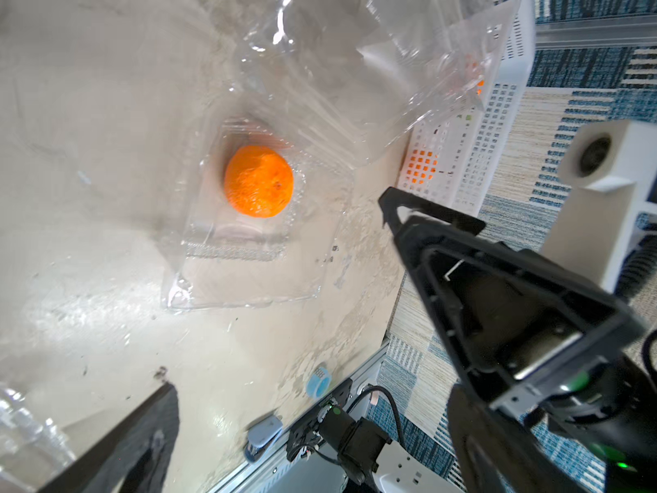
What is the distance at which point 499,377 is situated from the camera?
0.414ft

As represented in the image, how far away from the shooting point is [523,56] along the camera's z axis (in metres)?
0.493

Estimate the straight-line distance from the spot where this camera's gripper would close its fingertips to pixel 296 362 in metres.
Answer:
0.350

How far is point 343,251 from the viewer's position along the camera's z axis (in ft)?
1.369

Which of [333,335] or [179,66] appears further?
[333,335]

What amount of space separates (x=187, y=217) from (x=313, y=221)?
0.511 feet

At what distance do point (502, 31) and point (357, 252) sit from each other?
330 millimetres

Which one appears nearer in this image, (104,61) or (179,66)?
(104,61)

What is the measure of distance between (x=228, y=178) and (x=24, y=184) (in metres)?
0.112

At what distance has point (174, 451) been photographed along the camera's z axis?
11.33 inches

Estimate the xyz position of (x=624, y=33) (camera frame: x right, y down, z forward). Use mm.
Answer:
(491, -331, 476)

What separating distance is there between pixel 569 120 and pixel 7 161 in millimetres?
759

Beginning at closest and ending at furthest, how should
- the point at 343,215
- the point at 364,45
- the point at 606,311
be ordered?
1. the point at 606,311
2. the point at 364,45
3. the point at 343,215

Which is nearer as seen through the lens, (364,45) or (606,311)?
(606,311)

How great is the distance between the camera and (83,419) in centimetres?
20.1

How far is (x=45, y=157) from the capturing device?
13.7cm

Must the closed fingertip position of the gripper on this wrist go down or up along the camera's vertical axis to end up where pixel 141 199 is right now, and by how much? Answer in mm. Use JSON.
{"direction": "up", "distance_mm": 78}

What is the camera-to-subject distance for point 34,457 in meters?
0.184

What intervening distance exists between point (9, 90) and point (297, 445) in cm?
57.0

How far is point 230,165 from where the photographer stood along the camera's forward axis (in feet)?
0.693

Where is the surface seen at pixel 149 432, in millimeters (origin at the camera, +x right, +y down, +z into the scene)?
(-49, 47, 73)

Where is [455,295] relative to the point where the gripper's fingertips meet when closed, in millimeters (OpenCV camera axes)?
(62, -27, 33)

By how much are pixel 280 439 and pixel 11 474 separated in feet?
1.177

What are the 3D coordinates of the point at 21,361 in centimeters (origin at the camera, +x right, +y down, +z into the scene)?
(-18.7, 6.6, 16.0)

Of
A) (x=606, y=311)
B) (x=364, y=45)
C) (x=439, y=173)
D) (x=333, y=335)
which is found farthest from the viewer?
(x=333, y=335)

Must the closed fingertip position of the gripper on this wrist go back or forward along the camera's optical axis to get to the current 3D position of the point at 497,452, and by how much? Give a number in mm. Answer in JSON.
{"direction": "back", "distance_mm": 19}

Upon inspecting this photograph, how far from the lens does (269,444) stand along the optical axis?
0.397 meters
